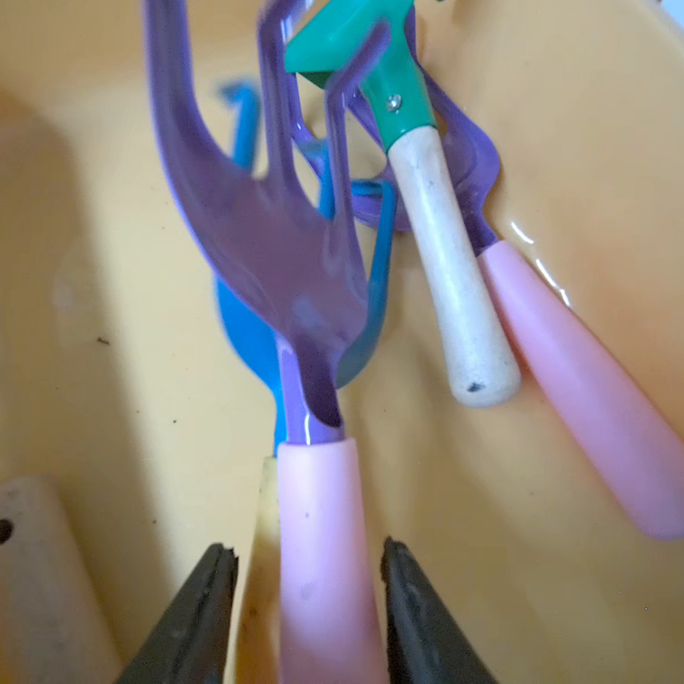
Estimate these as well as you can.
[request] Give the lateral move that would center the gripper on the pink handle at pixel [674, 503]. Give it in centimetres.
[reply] right by 11.6 cm
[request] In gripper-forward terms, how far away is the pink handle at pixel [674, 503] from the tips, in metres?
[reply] 0.024 m
